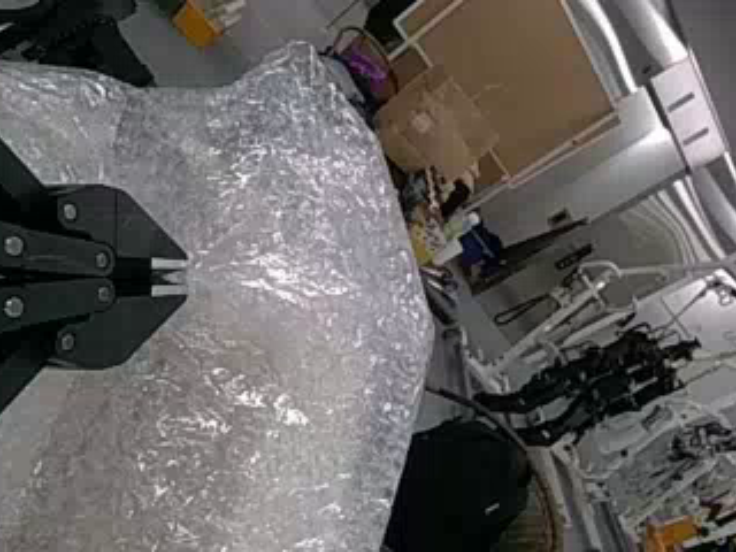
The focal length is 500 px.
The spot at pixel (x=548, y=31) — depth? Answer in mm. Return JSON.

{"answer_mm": 3051}

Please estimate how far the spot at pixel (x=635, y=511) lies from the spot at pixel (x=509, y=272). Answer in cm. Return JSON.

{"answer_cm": 258.2}

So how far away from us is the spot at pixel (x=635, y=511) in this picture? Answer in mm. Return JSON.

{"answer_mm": 4617}

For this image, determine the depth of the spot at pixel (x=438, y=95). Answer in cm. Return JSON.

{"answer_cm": 164.4}

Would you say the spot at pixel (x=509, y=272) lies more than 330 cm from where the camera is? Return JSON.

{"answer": true}

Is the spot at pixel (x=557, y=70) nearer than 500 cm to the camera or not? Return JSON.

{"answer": true}

